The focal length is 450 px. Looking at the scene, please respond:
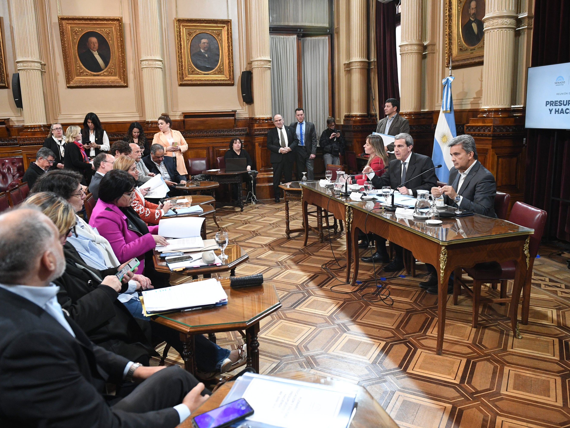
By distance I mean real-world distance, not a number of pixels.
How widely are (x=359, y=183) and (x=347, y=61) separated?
5.17 m

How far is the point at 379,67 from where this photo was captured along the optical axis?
29.5ft

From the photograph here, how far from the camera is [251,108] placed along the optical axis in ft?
30.5

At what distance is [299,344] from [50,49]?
781 centimetres

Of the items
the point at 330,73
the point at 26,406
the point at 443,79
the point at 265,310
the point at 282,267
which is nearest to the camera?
the point at 26,406

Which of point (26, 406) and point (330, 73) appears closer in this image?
point (26, 406)

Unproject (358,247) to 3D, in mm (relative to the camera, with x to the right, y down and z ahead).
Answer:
(908, 408, 5535)

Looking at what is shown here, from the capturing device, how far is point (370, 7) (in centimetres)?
920

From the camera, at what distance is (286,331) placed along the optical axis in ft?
11.6

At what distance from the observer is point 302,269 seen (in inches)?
195

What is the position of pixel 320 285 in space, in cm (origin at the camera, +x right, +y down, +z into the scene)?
(35, 71, 448)

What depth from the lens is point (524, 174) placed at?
18.4 ft

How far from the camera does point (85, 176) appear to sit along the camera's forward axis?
7163mm

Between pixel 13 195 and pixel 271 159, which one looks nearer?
pixel 13 195

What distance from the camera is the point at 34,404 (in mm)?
1128

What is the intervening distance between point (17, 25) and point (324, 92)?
619 centimetres

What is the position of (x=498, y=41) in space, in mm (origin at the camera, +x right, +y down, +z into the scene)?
(2551, -2058, 5373)

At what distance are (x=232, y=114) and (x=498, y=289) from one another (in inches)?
250

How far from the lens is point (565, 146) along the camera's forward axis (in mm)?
5092

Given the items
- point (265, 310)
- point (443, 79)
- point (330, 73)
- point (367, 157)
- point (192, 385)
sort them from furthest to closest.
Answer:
1. point (330, 73)
2. point (367, 157)
3. point (443, 79)
4. point (265, 310)
5. point (192, 385)

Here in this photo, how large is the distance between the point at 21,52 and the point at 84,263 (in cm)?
748

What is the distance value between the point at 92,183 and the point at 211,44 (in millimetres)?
5570

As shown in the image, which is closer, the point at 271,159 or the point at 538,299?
the point at 538,299
